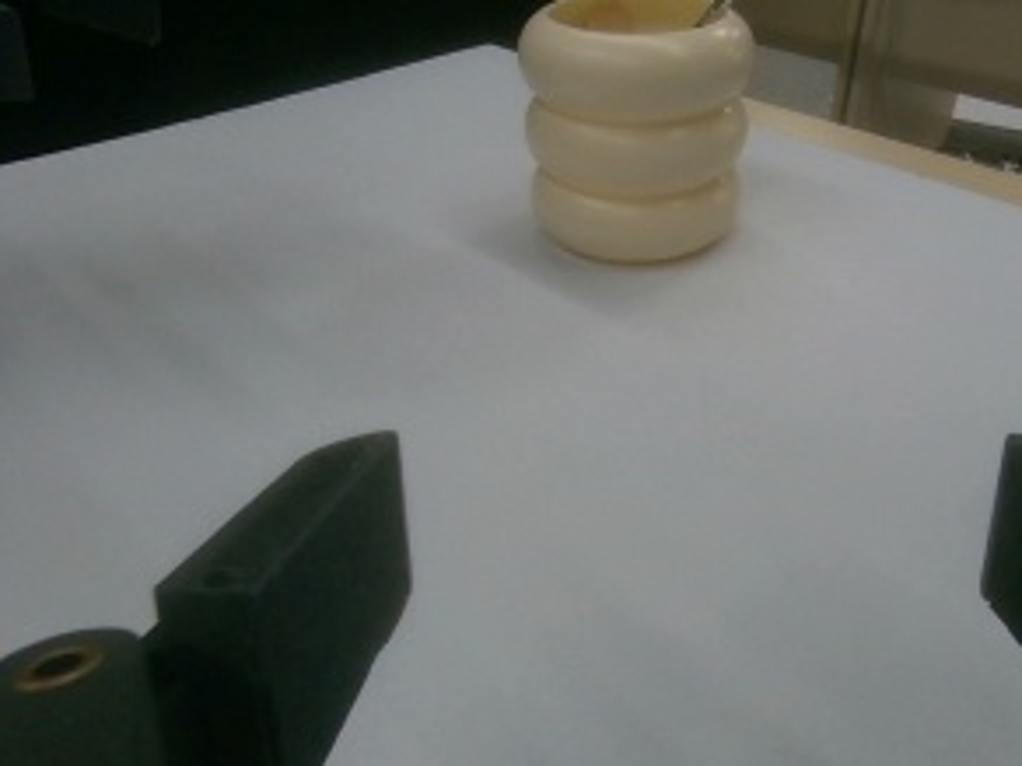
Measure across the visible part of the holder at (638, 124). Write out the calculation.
True size ≈ 9.7 cm
Edges: (526, 132), (743, 132)
Size in the image = 743 − 526 = 217 px
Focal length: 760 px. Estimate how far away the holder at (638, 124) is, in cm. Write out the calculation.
Distance from the camera = focal length × true size ÷ size in the image = 760 × 9.7 ÷ 217 = 34.0 cm
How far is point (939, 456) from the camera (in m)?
0.259
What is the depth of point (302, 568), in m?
0.072
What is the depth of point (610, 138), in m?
0.318
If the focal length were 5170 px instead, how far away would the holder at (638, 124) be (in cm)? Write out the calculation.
Distance from the camera = focal length × true size ÷ size in the image = 5170 × 9.7 ÷ 217 = 231.1 cm
